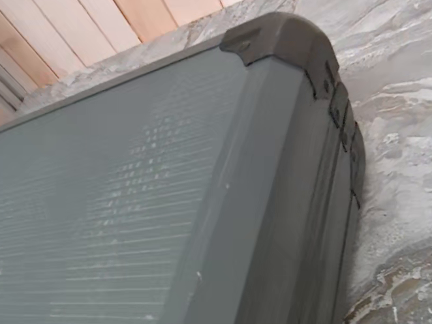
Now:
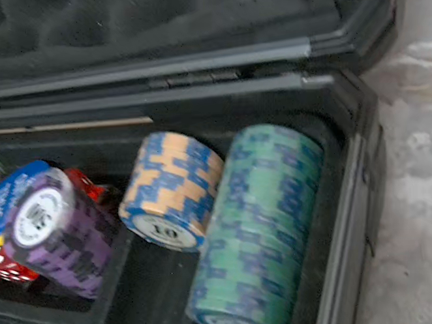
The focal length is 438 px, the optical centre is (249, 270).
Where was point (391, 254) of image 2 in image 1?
[374, 205]
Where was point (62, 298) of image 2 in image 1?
hidden
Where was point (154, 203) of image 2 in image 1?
hidden
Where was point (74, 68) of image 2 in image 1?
hidden
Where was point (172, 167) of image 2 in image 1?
hidden
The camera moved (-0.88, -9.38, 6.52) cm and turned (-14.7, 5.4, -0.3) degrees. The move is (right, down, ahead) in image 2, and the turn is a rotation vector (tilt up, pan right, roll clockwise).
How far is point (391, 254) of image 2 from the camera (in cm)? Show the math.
In image 1: (374, 205)
Lens distortion: small
Corrected for the turn = (374, 205) rotated by (14.7, -5.4, 0.3) degrees = (338, 86)
Disparity in y = 86 − 254 = -168 px
Pixels from centre = 86 − 270 = -184 px
Depth = (focal length × move down − pixels from centre × move ahead) ÷ disparity = (438 × (-9.38) − (-184) × 6.52) ÷ (-168) = (-4108.44 − (-1199.68)) ÷ (-168) = -2908.76 ÷ (-168) = 17.3 cm
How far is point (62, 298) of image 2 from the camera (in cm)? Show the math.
In image 1: hidden, so can't triangulate
Depth ≈ 22.7 cm
